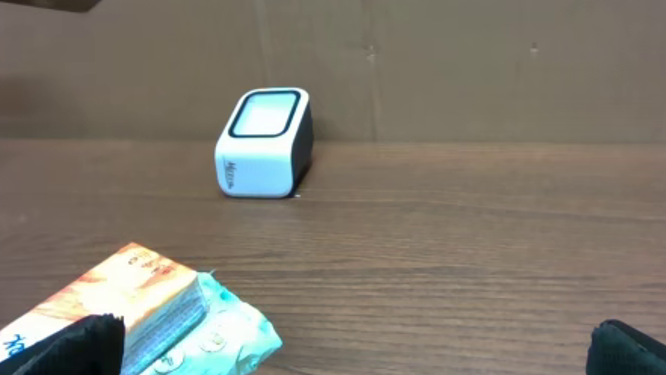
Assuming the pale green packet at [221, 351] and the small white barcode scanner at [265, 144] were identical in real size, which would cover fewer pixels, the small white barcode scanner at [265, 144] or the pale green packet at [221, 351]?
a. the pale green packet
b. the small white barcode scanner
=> b. the small white barcode scanner
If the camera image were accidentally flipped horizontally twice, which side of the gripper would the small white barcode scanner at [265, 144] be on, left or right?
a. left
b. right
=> a. left
